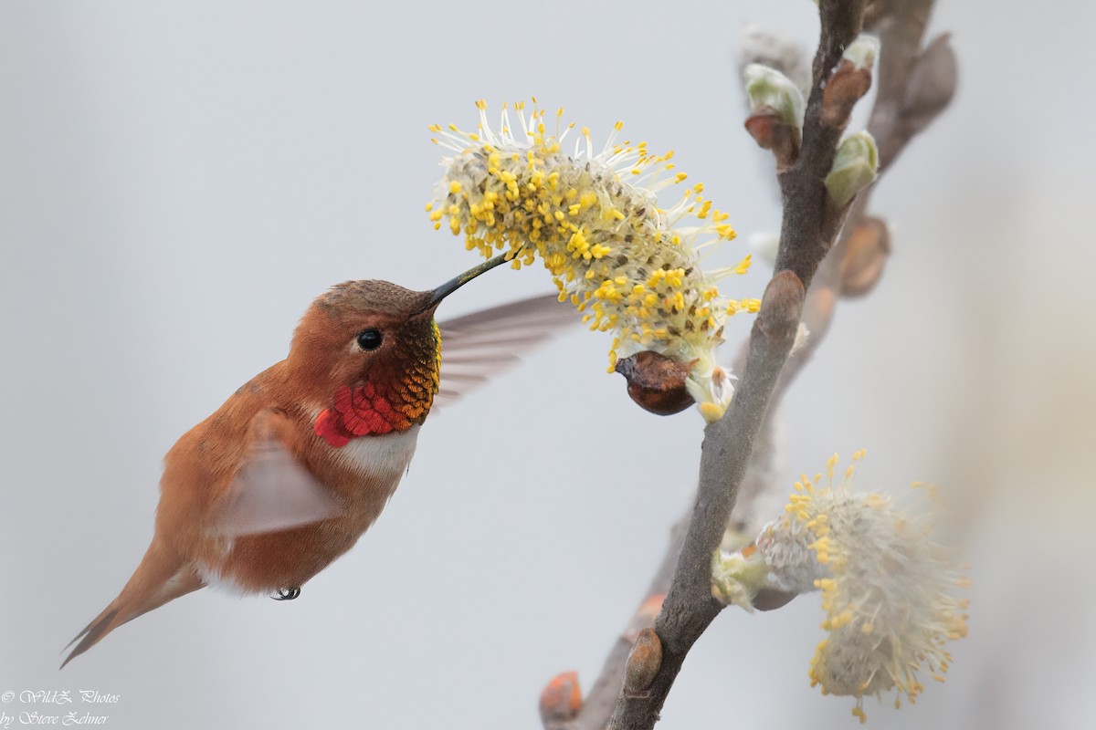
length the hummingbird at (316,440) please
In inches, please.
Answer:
3.0 in
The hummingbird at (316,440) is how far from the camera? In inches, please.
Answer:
7.9 in
